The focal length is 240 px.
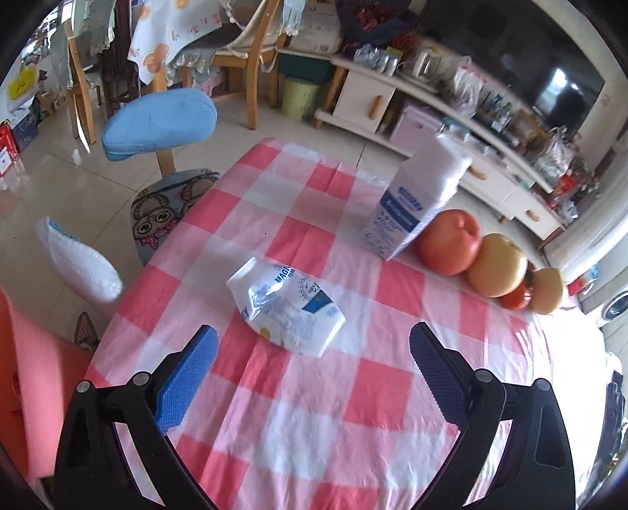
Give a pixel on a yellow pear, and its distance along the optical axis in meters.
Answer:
[496,265], 0.217 meters

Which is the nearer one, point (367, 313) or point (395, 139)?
point (367, 313)

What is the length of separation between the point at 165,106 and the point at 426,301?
1.830 feet

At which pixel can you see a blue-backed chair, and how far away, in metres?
[158,124], 0.350 metres

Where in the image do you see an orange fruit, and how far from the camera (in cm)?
[515,296], 23.8 cm

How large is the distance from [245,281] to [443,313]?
202 mm

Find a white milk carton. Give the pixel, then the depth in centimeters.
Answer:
[416,204], 18.6 centimeters

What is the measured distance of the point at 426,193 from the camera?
174 millimetres

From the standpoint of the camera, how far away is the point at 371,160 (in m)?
1.14

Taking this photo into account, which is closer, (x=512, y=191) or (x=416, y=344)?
(x=416, y=344)

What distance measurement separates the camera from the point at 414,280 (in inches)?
9.59

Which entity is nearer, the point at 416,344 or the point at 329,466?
the point at 416,344

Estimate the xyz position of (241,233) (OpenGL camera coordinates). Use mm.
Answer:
(-72, 25, -225)

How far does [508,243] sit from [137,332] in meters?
0.38

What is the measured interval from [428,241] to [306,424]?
208 mm

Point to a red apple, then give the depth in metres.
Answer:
(449, 241), 0.218 metres

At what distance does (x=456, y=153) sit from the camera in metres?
0.15

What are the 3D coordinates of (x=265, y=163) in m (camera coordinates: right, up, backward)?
(-0.064, 0.124, -0.289)

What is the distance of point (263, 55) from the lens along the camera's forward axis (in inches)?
33.53

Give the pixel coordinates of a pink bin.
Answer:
[35, 364]

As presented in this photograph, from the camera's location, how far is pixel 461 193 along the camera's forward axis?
4.003 feet

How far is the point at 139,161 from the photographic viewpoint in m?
0.83

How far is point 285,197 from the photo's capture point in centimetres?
26.4
